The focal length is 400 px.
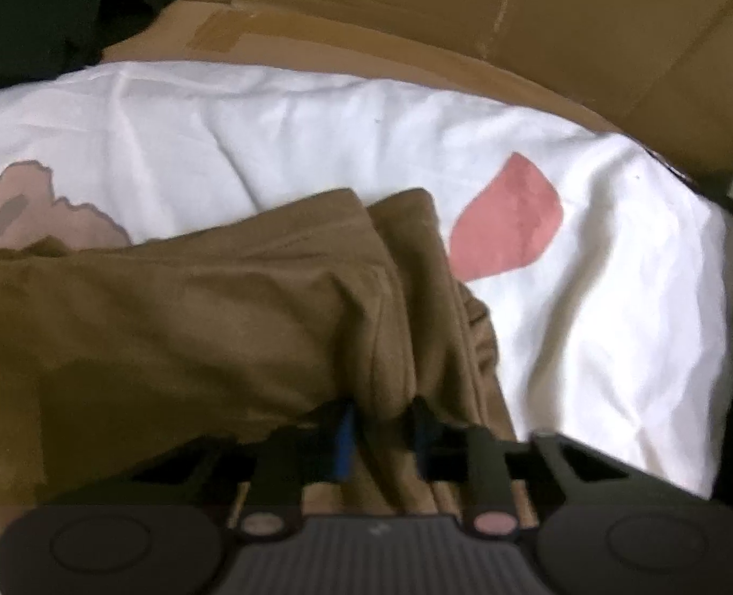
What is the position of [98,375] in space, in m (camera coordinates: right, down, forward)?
(-0.107, 0.030, 0.129)

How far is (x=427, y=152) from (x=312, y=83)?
82 mm

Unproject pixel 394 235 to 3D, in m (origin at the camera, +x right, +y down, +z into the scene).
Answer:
(0.011, -0.026, 0.163)

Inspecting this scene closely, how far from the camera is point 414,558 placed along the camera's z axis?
1.83 inches

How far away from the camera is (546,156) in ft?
0.65

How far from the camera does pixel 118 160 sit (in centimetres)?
17.9

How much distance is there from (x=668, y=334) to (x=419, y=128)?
0.19 meters

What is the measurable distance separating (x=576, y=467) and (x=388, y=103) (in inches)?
7.89

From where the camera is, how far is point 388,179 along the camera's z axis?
192 millimetres

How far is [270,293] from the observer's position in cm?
13.6

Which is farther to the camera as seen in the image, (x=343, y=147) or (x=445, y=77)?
(x=445, y=77)

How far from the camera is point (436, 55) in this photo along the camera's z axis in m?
0.24

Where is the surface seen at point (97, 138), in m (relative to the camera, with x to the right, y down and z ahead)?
(-0.160, -0.095, 0.181)

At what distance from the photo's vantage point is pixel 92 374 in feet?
0.42

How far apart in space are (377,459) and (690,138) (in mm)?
312

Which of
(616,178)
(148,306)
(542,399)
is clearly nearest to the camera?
(148,306)

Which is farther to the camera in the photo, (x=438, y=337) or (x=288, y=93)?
(x=288, y=93)

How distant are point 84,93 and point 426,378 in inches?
10.86

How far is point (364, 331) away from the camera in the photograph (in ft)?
0.44

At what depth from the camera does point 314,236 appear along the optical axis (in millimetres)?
151

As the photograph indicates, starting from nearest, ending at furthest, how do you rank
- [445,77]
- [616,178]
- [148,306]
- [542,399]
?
[148,306]
[542,399]
[616,178]
[445,77]

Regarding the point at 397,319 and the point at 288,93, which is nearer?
the point at 397,319

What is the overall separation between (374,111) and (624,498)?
20.8 cm
